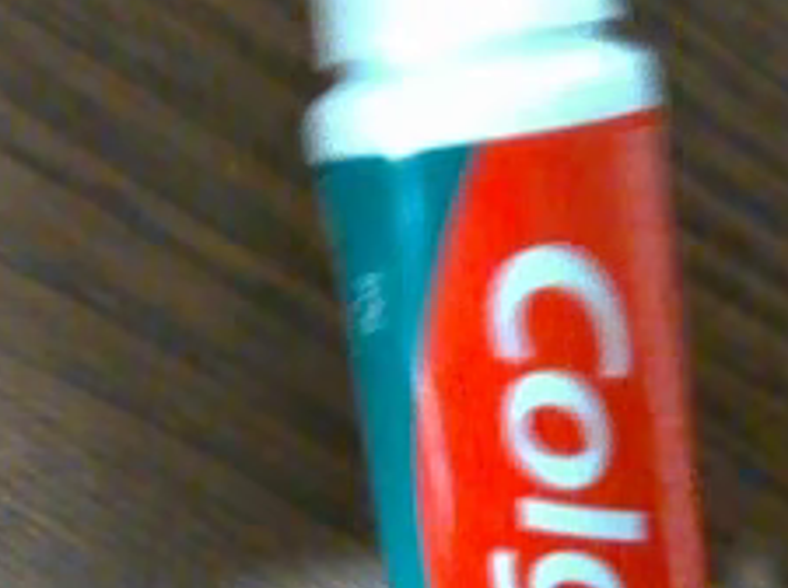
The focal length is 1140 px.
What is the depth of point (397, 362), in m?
0.073
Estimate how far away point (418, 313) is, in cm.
7.1
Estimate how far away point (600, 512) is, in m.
0.072
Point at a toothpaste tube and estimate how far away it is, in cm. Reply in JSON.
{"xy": [485, 117], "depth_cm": 6.8}
